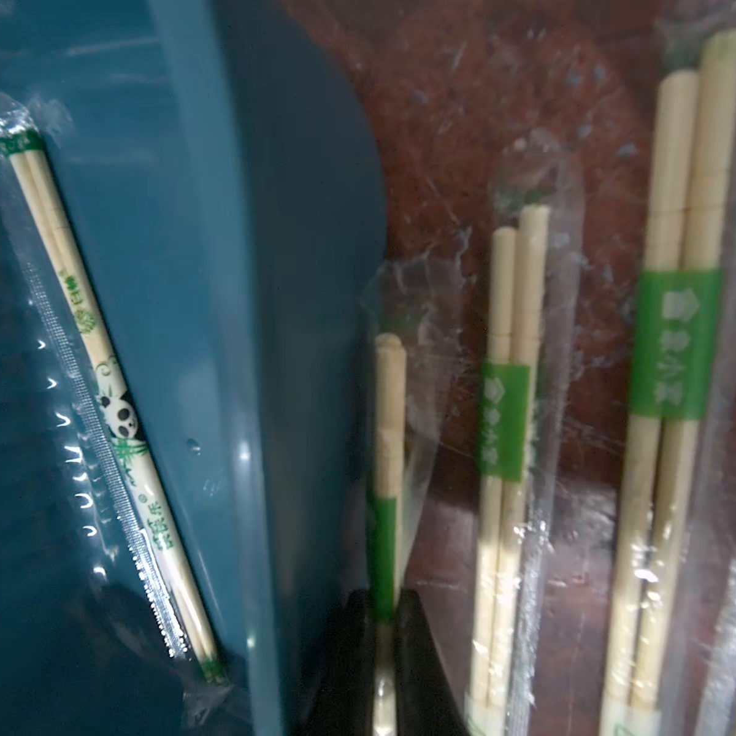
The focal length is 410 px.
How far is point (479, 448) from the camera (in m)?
0.10
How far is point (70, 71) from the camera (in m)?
0.11
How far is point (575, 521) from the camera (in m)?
0.10
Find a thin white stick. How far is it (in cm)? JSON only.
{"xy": [28, 162], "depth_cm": 12.5}
